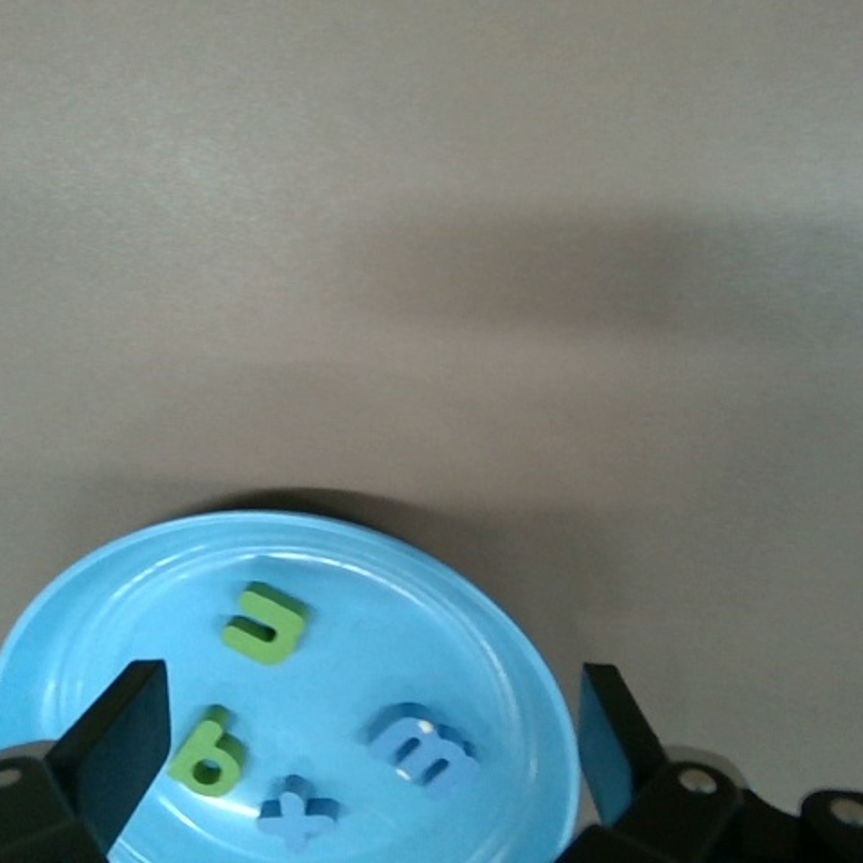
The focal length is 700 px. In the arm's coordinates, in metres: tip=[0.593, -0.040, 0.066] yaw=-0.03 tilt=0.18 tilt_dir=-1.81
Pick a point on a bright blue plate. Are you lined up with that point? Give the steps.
Bright blue plate: at (376, 585)
Where the gripper would land: (392, 577)
Error right in the picture ≈ -0.006 m
Error up in the picture ≈ -0.004 m
Picture right, in the arm's axes = (cos(yaw), sin(yaw)) = (cos(-0.03), sin(-0.03)) = (1.000, -0.030)
Picture up, in the arm's axes = (-sin(yaw), cos(yaw)) = (0.030, 1.000)
Move = error right × picture right + error up × picture up = -0.006 × (1.000, -0.030) + (-0.004) × (0.030, 1.000) = (-0.006, -0.004) m
New position = tip + move = (0.593, -0.040) + (-0.006, -0.004) = (0.587, -0.044) m
Distance to move = √((-0.006)² + (-0.004)²) = 0.007 m
Lined up (within 0.02 m)? 0.007 < 0.02, so yes
